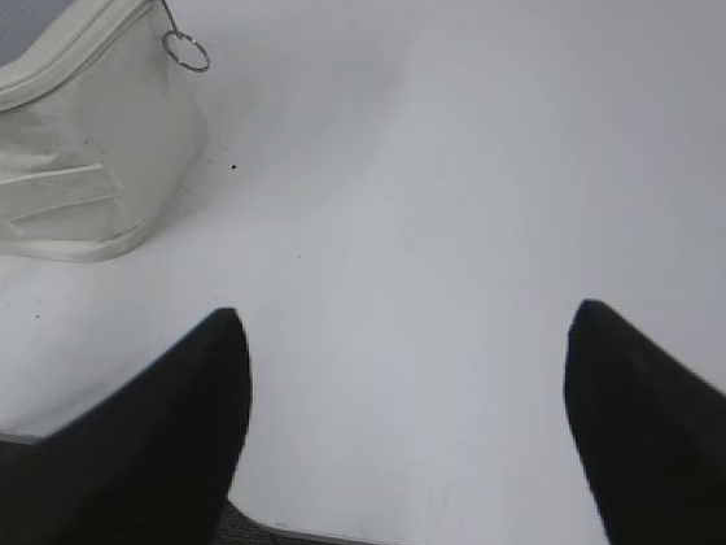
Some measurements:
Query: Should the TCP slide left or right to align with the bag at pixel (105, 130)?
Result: left
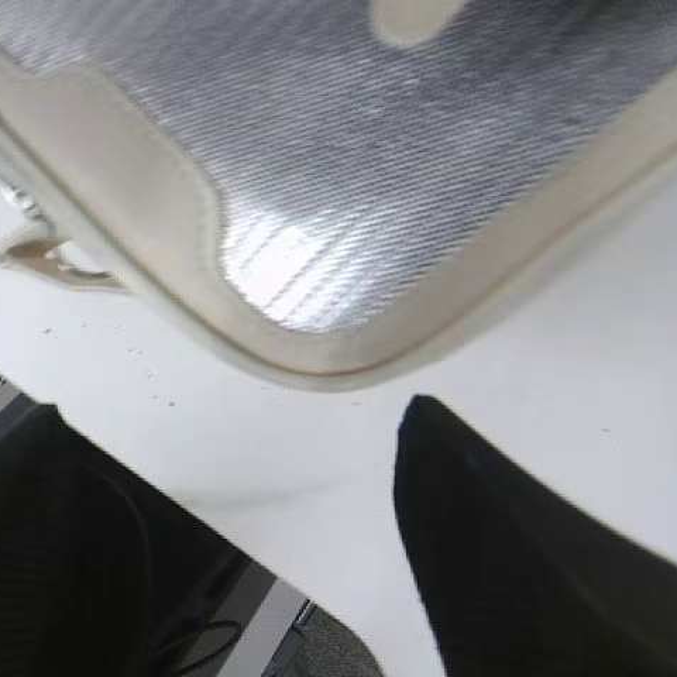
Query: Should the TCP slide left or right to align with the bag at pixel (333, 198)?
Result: right
